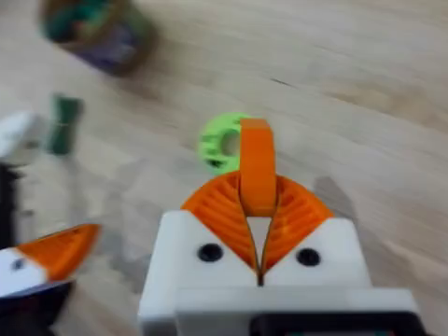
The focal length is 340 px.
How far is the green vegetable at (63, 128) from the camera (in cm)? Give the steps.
Physical size ~ 10.2 cm
Edges: (60, 155), (68, 97)
Size in the image = sqrt((68 - 60)**2 + (155 - 97)**2) = 59 px
Distance = focal length * physical size / size in the image = 340 * 10.2 / 59 = 58.8 cm
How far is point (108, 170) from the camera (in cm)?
52.7
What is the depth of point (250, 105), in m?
0.485
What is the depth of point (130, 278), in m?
0.464
